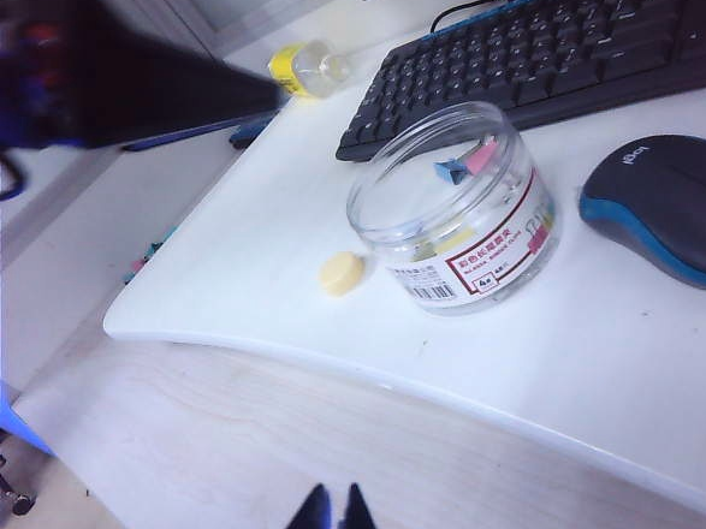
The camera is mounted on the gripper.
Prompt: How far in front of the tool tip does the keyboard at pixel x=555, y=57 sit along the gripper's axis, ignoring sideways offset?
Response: 33.1cm

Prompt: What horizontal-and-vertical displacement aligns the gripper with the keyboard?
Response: right 11.1cm, up 1.6cm

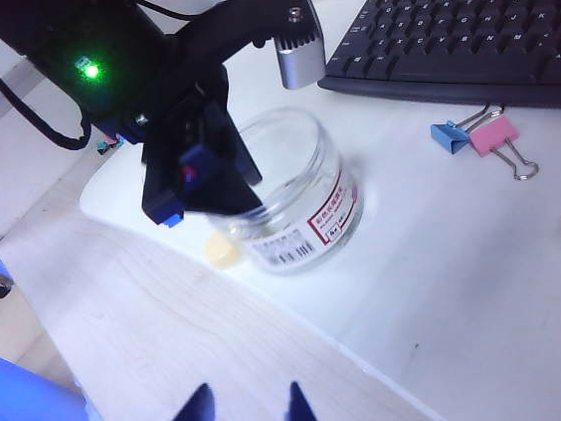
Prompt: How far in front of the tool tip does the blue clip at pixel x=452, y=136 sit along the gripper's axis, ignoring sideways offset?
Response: 22.7cm

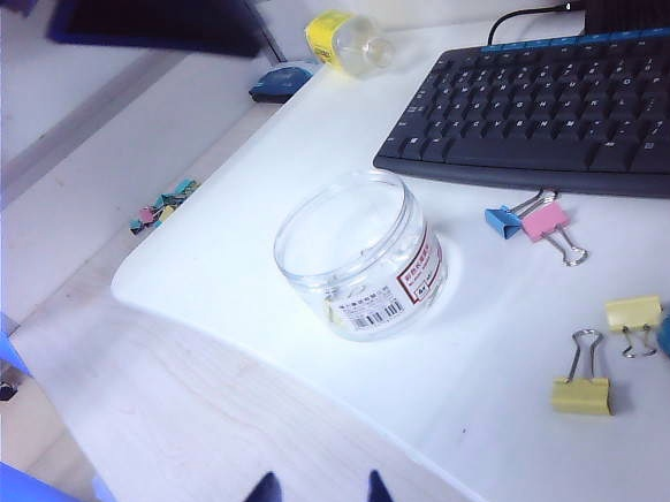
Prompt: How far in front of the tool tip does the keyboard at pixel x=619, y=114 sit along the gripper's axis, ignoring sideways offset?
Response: 28.5cm

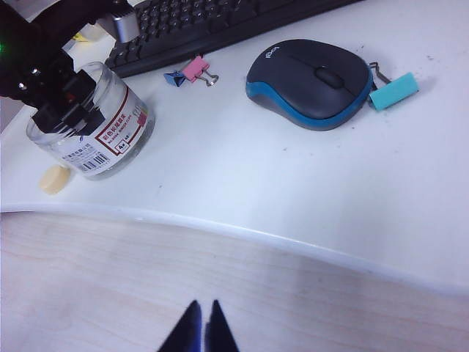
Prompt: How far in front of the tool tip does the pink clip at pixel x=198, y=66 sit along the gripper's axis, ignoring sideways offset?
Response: 30.0cm

